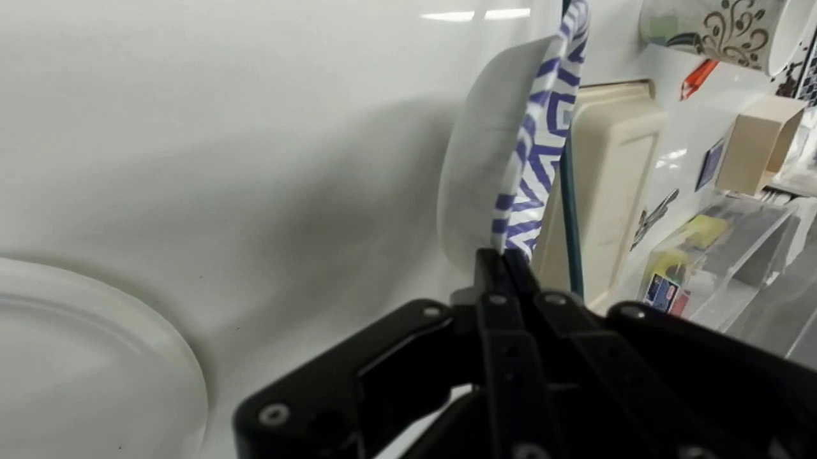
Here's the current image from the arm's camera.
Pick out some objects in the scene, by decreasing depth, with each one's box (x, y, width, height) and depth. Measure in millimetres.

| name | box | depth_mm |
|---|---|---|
| clear plastic container | [640, 195, 152, 136] | 810 |
| yellow sponge | [684, 215, 44, 34] | 773 |
| beige cardboard box | [716, 95, 90, 100] | 741 |
| red object | [680, 59, 39, 42] | 567 |
| white patterned paper cup | [640, 0, 176, 76] | 357 |
| beige plastic tray | [532, 82, 135, 230] | 323 |
| white plate | [0, 259, 207, 200] | 215 |

